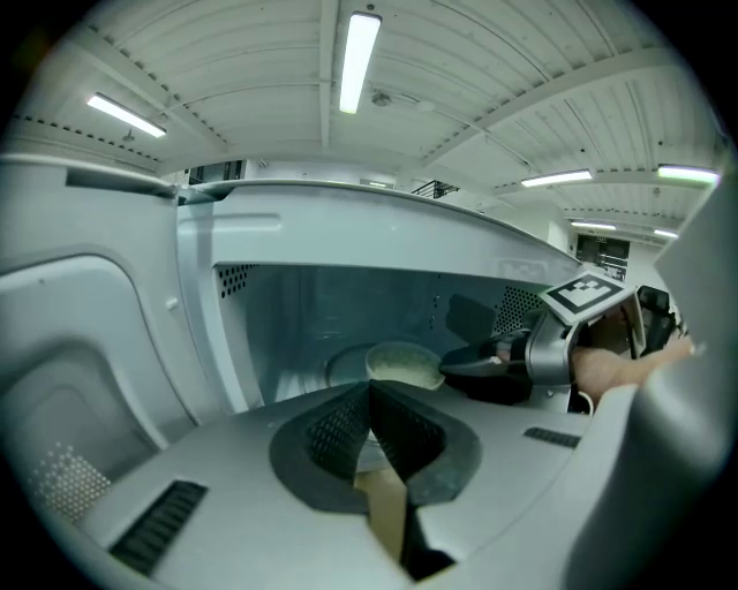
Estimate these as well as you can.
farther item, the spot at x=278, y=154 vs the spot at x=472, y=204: The spot at x=472, y=204.
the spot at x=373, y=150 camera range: 2.76 m.
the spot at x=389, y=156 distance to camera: 2.84 m.
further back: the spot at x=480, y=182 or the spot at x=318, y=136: The spot at x=480, y=182.
